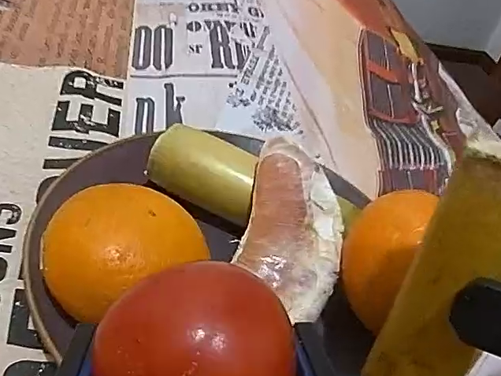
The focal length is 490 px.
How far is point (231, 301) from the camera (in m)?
0.10
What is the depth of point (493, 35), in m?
1.85
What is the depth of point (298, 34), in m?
0.38
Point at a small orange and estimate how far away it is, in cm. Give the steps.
Location: (111, 236)
Edges: (44, 281), (179, 205)
Span in the image = √((179 - 44)² + (281 - 205)²) = 155 px
Actual span ≈ 5.8 cm
Distance from the camera = focal length · actual span / span in the image = 490 · 5.8 / 155 = 18.3 cm
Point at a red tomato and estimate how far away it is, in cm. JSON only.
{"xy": [194, 353], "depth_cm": 8.9}
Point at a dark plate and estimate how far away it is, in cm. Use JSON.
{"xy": [124, 158], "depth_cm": 25.0}
